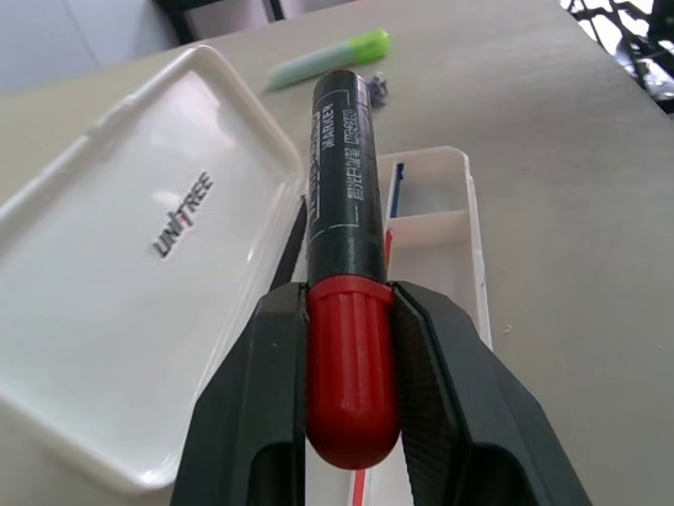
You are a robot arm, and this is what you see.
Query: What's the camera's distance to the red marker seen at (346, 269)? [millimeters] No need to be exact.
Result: 97 millimetres.
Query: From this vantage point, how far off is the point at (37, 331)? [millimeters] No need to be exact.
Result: 128 millimetres.
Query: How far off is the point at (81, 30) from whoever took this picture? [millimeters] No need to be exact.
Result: 911 millimetres.
